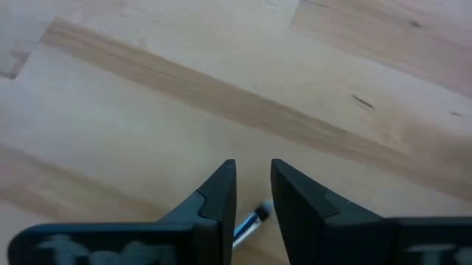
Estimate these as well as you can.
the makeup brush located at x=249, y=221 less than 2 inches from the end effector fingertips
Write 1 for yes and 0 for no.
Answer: 1
